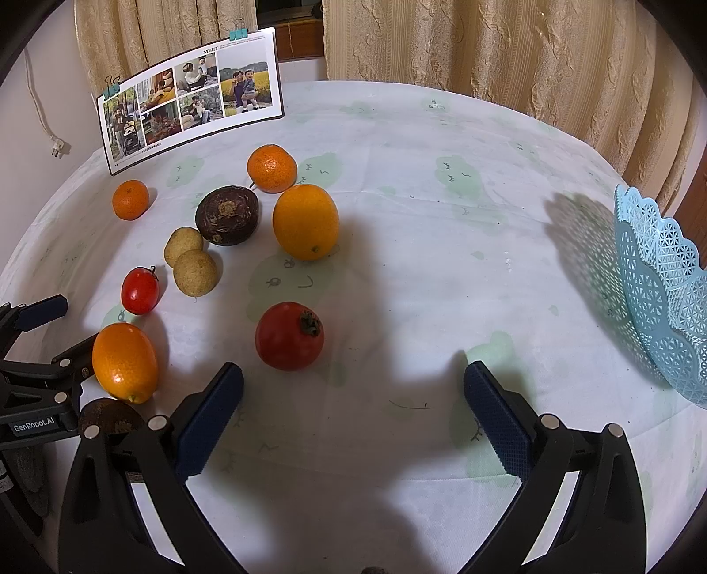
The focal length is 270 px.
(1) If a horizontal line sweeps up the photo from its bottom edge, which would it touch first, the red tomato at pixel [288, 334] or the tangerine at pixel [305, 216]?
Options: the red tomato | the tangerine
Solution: the red tomato
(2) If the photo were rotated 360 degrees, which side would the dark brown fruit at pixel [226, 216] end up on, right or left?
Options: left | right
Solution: left
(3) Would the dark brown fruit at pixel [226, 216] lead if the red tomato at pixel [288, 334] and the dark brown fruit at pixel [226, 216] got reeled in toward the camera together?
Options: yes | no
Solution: no
